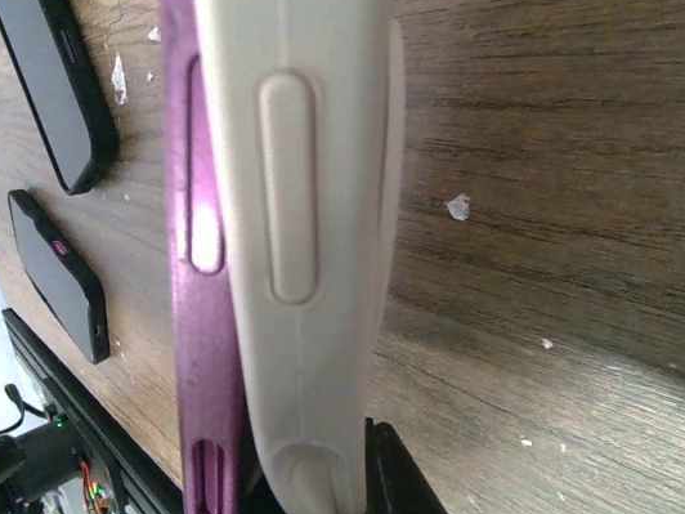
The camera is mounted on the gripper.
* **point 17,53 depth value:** 0.28 m
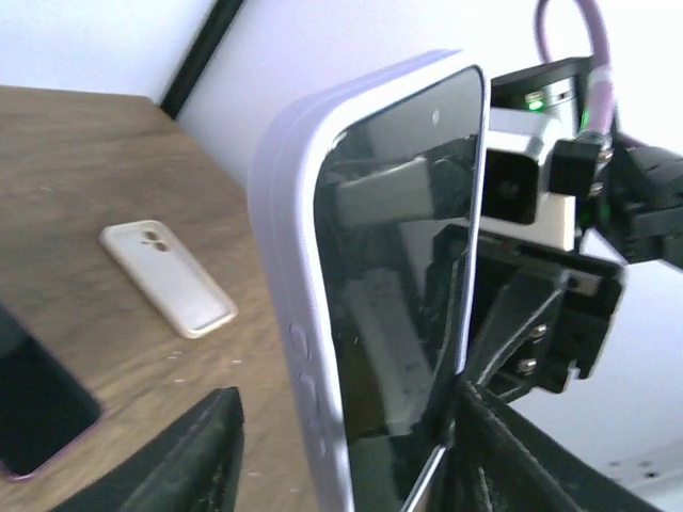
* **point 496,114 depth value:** 0.17 m
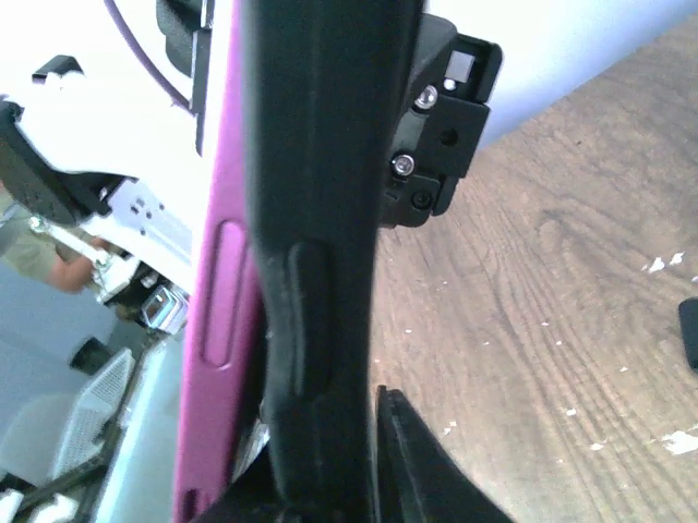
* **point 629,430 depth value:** 0.33 m
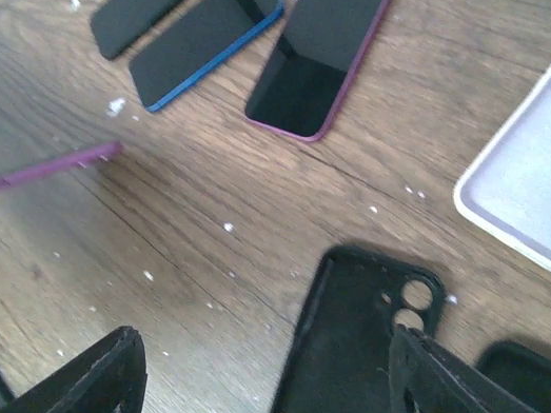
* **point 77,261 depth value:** 0.35 m
